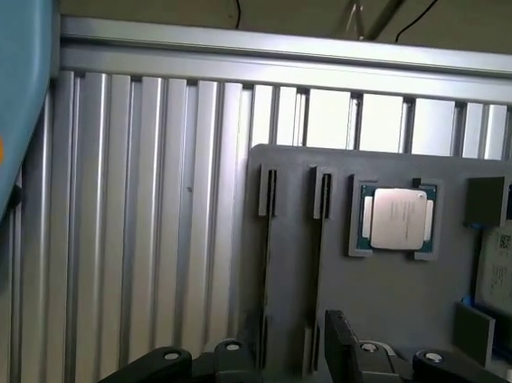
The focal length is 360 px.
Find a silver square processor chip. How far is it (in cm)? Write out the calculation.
Pixel: (400, 209)
Endpoints: (397, 249), (400, 189)
Span in pixels = √((400 − 397)² + (249 − 189)²) = 60 px
True span ≈ 4.2 cm
Distance = focal length × true span / span in pixels = 360 × 4.2 / 60 = 25.2 cm
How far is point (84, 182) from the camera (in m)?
0.257
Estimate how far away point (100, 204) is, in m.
0.259
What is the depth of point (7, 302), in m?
0.260
